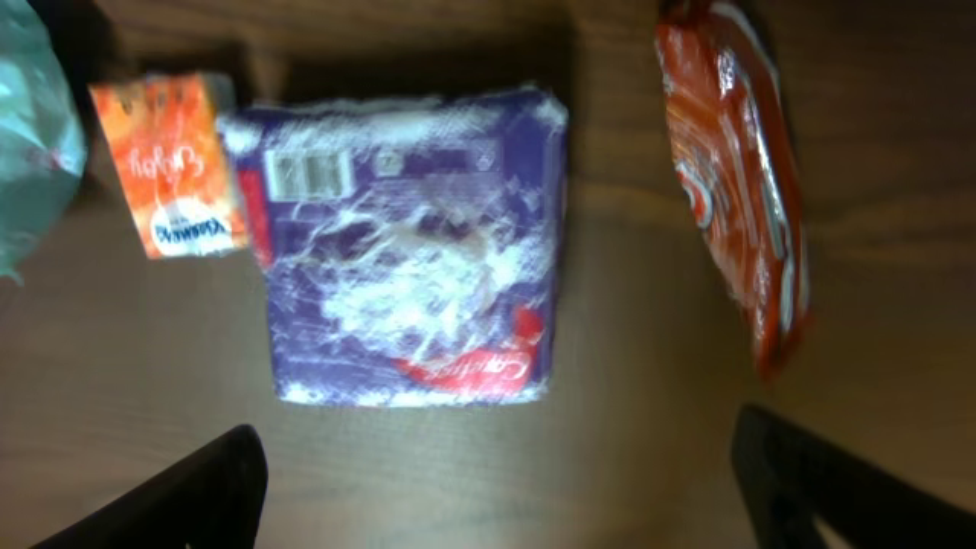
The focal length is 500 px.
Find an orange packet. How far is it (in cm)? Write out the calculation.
Position in the image: (157, 112)
Endpoints: (159, 76), (179, 255)
Size in the image = √((179 - 159)² + (255 - 76)²) = 180 px
Actual size ≈ 7.3 cm
Distance = focal length × actual size / size in the image = 500 × 7.3 / 180 = 20.3 cm
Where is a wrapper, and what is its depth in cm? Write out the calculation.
Position in the image: (401, 191)
Endpoints: (259, 263), (557, 243)
Size in the image = √((557 - 259)² + (263 - 243)²) = 299 px
Actual size ≈ 11.4 cm
Distance = focal length × actual size / size in the image = 500 × 11.4 / 299 = 19.1 cm
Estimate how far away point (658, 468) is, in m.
0.292
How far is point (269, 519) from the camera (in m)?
0.307
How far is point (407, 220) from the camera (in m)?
0.179
